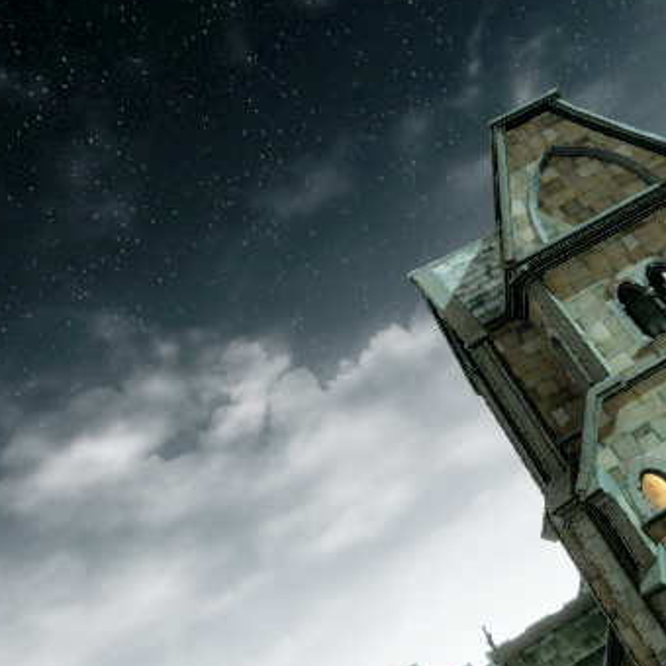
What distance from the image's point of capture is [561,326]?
1588 centimetres

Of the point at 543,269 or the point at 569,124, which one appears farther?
the point at 569,124

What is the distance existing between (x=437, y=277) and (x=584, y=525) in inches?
375

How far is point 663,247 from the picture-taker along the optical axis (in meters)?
16.0

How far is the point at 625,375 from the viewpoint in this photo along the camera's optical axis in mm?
14910

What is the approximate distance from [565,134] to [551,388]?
7.74 m

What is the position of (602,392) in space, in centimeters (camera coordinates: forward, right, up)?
(1464, 664, -141)

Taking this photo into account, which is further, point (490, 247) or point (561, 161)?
point (490, 247)

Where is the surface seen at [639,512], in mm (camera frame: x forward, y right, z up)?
(13609, 6973, -3980)

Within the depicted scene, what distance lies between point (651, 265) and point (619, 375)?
3.47m

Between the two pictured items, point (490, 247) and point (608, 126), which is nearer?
point (608, 126)

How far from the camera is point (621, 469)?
1408 centimetres

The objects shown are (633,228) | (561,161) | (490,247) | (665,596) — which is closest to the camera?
(665,596)

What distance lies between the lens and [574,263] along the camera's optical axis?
1650 centimetres

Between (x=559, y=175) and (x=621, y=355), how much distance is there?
19.6 ft

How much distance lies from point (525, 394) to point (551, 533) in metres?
5.06

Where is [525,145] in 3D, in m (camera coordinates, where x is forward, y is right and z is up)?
(18.16, 6.00, 5.78)

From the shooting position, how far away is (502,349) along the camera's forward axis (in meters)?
18.6

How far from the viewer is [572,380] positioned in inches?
692

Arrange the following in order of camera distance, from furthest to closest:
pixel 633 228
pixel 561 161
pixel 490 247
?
pixel 490 247 → pixel 561 161 → pixel 633 228

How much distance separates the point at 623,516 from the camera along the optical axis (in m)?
13.6

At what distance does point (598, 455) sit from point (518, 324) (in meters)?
5.48

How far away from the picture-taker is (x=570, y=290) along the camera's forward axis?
53.2ft
